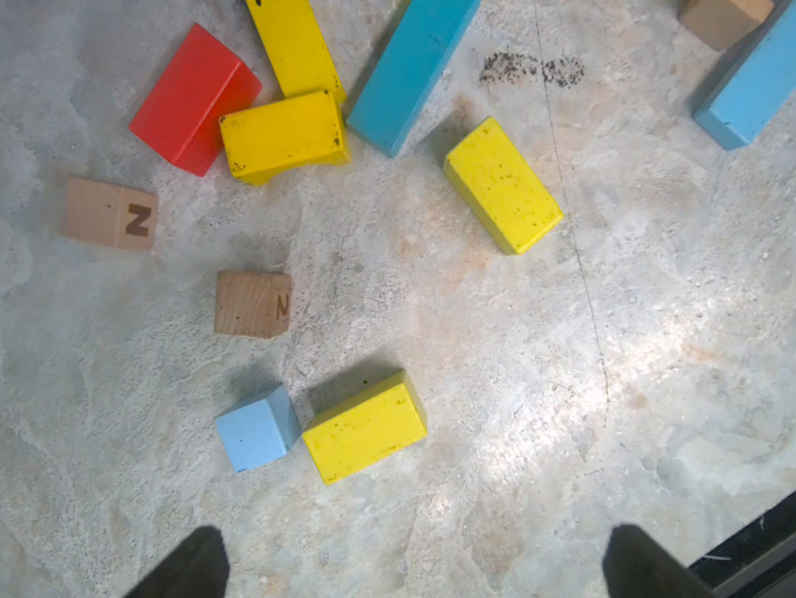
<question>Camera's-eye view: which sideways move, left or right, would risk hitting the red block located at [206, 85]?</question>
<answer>Left</answer>
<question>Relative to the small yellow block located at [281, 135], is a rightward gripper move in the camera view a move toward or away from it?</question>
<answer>Away from</answer>
